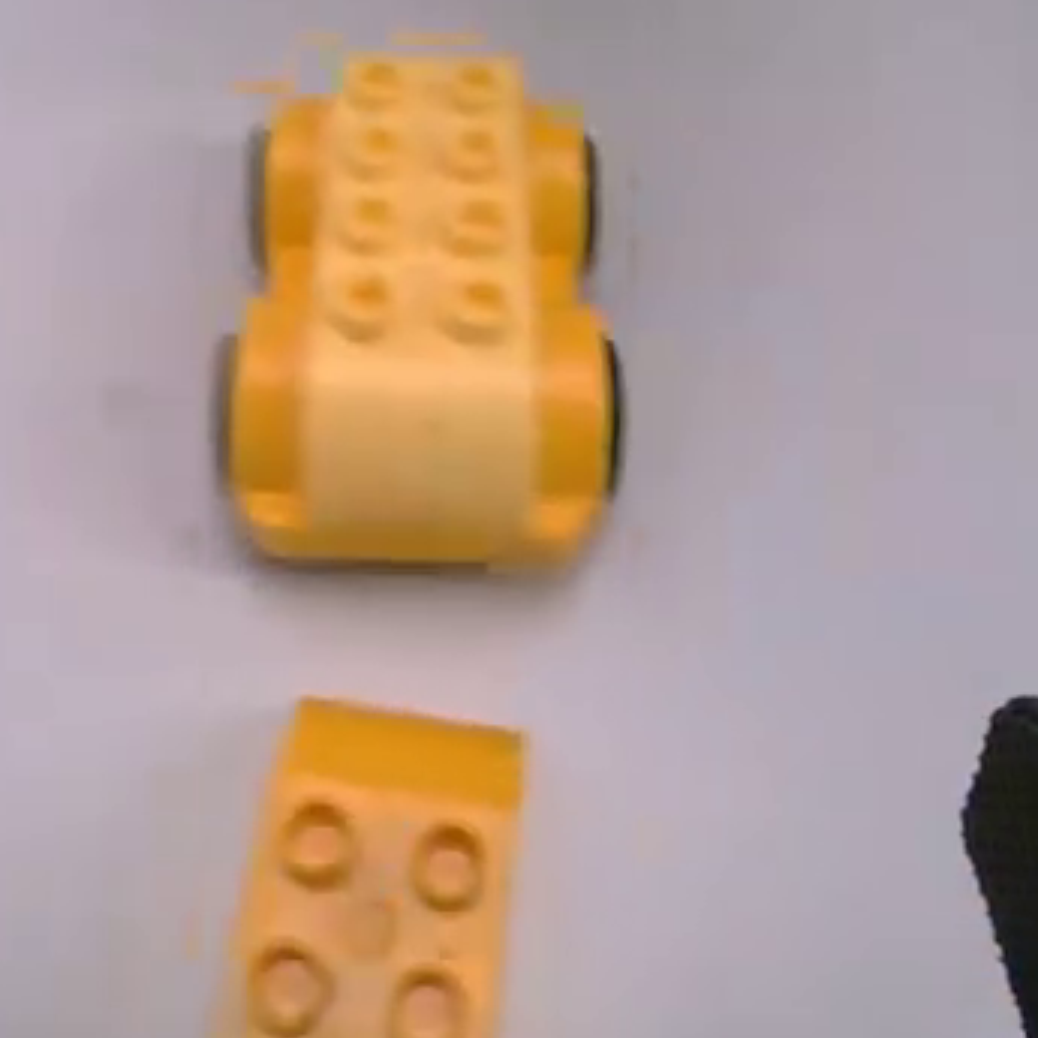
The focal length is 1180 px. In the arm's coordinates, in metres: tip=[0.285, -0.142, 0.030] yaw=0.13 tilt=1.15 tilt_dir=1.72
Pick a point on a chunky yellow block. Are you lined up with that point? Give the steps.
Chunky yellow block: pixel (386, 831)
Where the gripper would land if lowered straight down: (446, 926)
Gap right in the image ≈ -0.008 m
Gap up in the image ≈ 0.010 m
Image right, in the arm's axes = (cos(yaw), sin(yaw)) = (cos(0.13), sin(0.13)) = (0.992, 0.130)
Image up, in the arm's axes = (-sin(yaw), cos(yaw)) = (-0.130, 0.992)
Move = gap right × image right + gap up × image up = -0.008 × (0.992, 0.130) + 0.010 × (-0.130, 0.992) = (-0.009, 0.009) m
Goal = tip + move = (0.285, -0.142) + (-0.009, 0.009) = (0.276, -0.133) m
Distance to move = √((-0.009)² + 0.009²) = 0.013 m
Lined up (within 0.02 m)? 0.013 < 0.02, so yes
